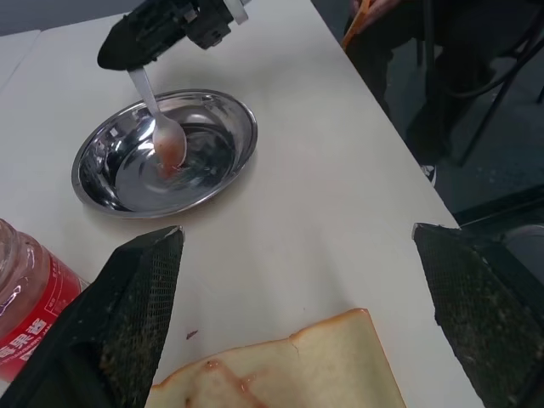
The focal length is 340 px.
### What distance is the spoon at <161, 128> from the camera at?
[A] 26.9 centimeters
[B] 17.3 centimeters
A

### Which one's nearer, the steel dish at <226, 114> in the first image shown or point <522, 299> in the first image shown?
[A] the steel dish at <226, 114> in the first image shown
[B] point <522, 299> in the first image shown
B

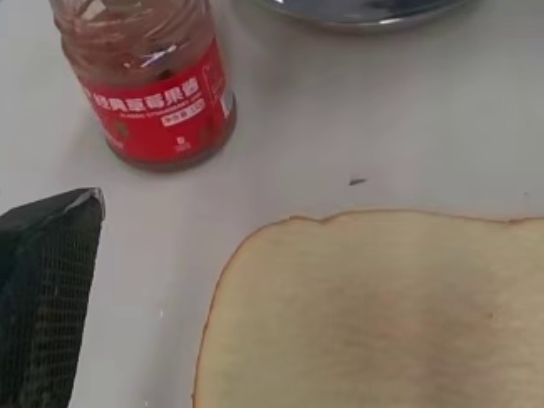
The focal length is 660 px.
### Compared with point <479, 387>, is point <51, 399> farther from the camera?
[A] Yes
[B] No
B

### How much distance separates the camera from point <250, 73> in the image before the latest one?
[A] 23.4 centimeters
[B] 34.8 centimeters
B

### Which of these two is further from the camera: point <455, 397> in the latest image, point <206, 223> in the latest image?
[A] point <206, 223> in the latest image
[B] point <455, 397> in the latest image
A

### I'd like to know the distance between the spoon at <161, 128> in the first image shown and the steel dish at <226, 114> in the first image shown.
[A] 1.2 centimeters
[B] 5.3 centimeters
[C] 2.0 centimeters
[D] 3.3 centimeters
B

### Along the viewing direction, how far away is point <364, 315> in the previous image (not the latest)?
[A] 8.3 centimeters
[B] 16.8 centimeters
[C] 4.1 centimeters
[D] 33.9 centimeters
B

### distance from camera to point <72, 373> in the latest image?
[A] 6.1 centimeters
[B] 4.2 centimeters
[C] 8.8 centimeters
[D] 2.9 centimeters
C

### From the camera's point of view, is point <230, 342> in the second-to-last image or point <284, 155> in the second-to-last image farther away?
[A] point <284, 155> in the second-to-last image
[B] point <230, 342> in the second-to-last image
A

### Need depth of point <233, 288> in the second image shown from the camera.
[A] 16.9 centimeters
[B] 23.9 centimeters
B

